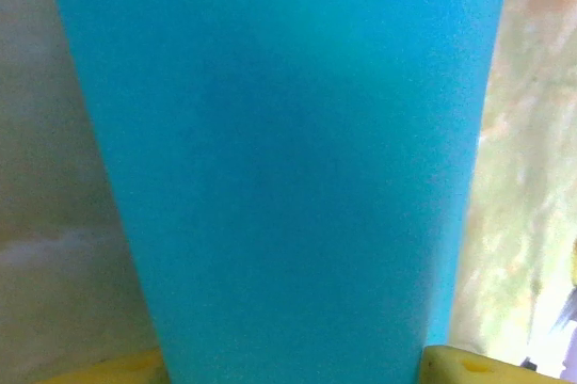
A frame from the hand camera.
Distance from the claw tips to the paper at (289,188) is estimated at 51 millimeters.
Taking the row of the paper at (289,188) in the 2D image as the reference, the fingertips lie below it.
